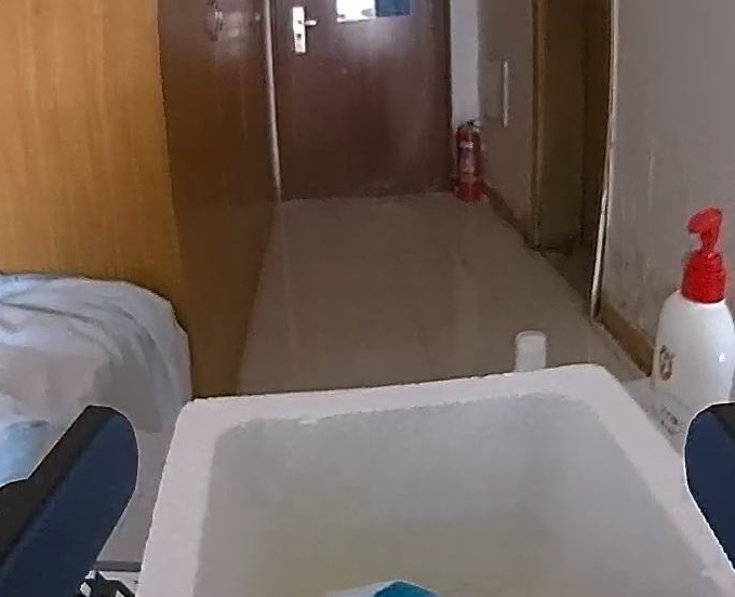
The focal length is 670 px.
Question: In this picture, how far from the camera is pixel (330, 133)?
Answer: 3775 millimeters

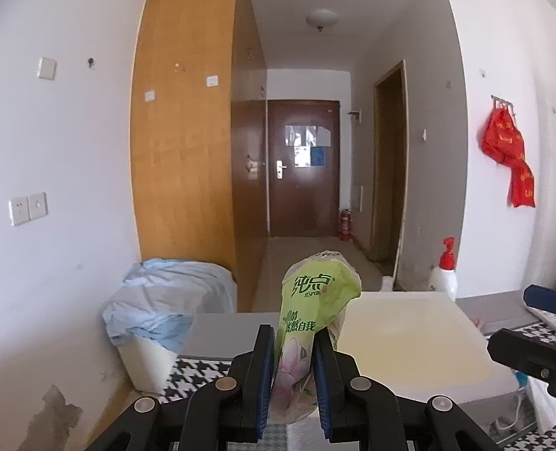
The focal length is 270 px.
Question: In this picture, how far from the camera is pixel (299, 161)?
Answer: 3789 millimeters

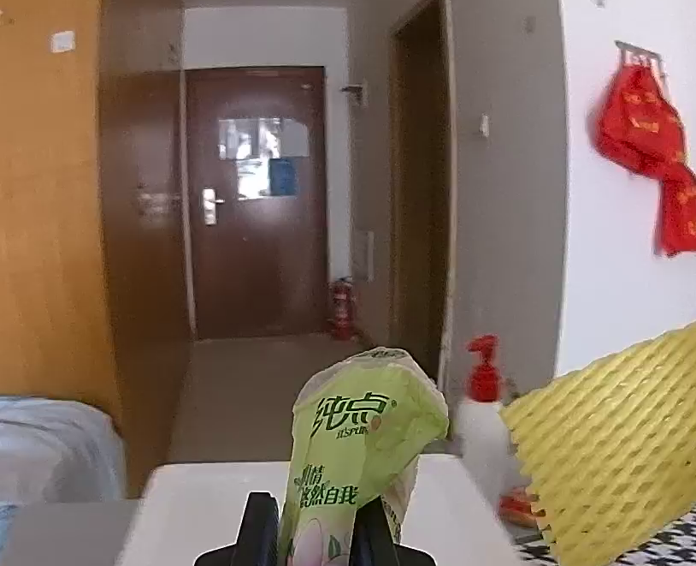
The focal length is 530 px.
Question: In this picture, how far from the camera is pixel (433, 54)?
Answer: 2556 millimeters

